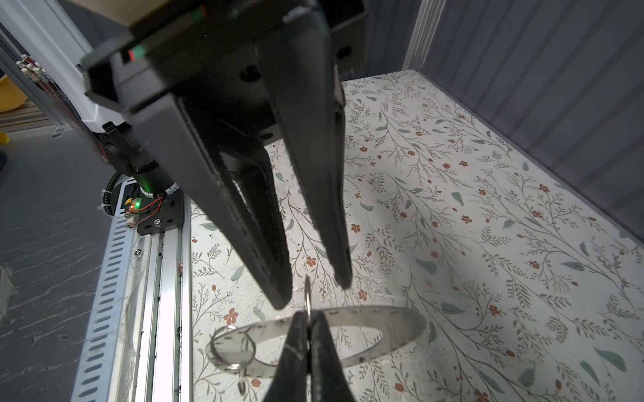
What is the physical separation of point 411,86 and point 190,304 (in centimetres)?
74.6

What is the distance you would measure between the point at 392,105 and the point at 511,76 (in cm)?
26.3

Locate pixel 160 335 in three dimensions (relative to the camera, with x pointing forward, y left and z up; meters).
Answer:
(0.296, 0.196, -0.172)

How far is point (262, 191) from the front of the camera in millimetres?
115

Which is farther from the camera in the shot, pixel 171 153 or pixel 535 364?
pixel 535 364

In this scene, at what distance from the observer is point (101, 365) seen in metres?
0.275

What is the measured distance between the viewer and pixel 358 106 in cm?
61.6

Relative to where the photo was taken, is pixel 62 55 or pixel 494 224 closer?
pixel 62 55

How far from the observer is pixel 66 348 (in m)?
0.285

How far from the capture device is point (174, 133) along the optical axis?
73mm

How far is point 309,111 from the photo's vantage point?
0.068 meters

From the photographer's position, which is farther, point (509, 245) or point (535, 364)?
point (509, 245)

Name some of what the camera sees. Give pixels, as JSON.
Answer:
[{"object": "small split ring", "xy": [308, 295]}, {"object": "keyring", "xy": [247, 363]}]

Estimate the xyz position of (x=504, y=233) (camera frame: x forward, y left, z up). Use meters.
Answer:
(0.384, -0.332, -0.061)

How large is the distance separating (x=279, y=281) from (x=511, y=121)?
0.711 metres

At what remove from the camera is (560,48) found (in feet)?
1.441

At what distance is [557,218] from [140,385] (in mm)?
678

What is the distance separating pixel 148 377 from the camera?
0.270 m
